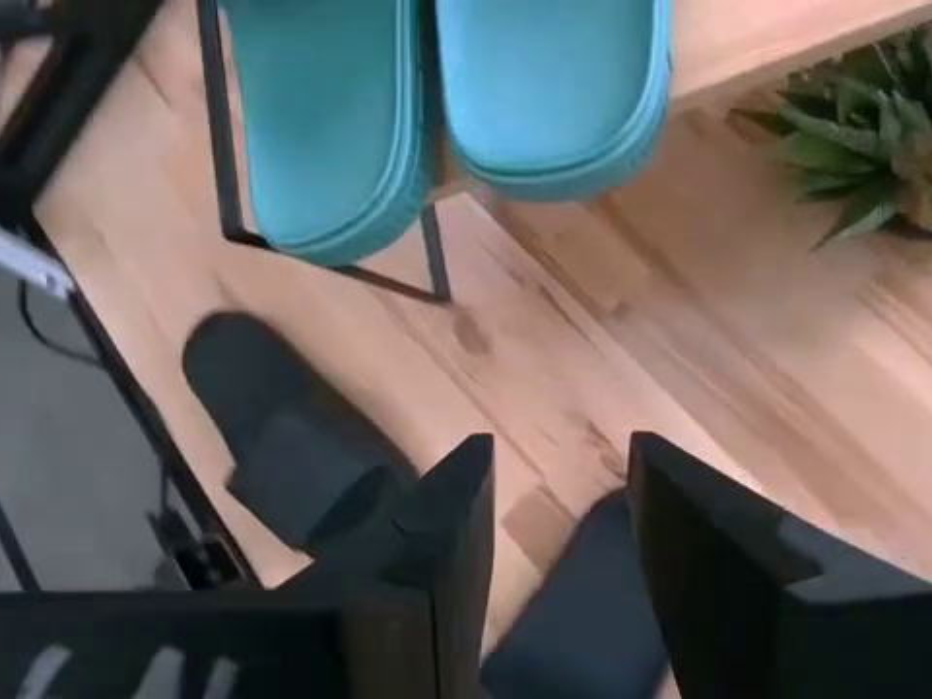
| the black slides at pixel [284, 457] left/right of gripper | left |
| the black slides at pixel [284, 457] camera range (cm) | 40 |
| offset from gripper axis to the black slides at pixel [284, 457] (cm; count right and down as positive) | -15, 15 |
